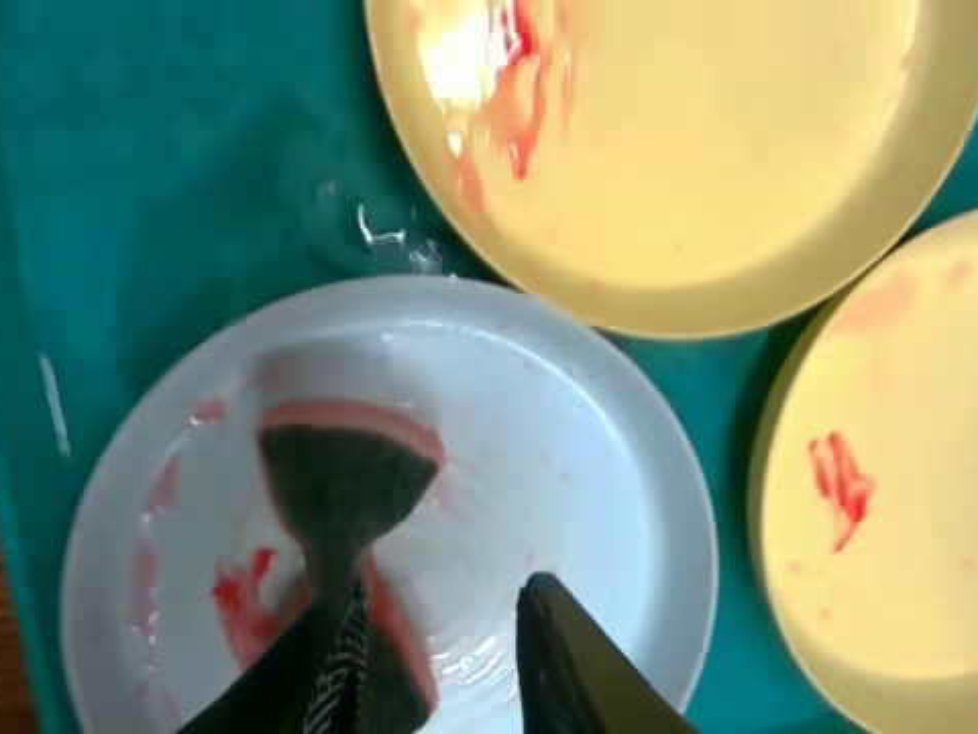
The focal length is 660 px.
What's the distance from the claw tips to the yellow-green plate at <679, 153>? Give it in m. Return JSON. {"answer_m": 0.16}
